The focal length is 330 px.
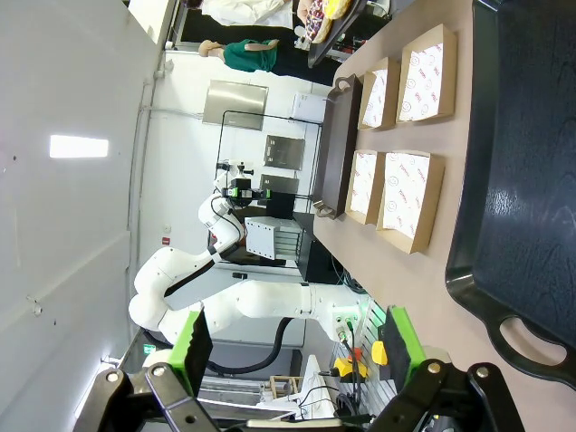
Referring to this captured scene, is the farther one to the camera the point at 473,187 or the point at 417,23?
the point at 417,23

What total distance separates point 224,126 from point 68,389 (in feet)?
12.39

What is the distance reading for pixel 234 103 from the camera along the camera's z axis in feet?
14.45

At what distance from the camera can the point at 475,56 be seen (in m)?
0.31

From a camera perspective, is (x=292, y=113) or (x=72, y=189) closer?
(x=72, y=189)

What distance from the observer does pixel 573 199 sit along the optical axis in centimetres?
20.3

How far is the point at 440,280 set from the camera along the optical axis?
405 millimetres

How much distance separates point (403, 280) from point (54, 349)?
9.626 feet

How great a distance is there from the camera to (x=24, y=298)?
5.842 feet

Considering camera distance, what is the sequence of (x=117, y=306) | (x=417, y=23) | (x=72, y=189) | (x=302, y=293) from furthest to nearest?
(x=117, y=306)
(x=72, y=189)
(x=302, y=293)
(x=417, y=23)

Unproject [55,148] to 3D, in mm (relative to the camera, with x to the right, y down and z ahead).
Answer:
(-1853, -555, 2126)

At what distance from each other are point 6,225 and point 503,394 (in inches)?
96.07

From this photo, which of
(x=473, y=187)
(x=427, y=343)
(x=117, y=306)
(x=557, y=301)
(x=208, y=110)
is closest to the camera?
(x=557, y=301)

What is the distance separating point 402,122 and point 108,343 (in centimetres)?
404.1

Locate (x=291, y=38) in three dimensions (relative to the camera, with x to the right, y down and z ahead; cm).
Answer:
(2.8, -165.4, 275.8)

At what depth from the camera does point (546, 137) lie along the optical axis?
0.776 ft

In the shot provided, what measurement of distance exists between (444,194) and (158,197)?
4489 millimetres

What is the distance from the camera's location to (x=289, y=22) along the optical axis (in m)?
2.16

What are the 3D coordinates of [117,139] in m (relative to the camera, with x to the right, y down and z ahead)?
(-1.935, -0.884, 3.320)

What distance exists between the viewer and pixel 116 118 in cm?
320.3

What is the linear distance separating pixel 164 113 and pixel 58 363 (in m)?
3.47

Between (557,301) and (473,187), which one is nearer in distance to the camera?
(557,301)

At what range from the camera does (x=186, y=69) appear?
4270 mm
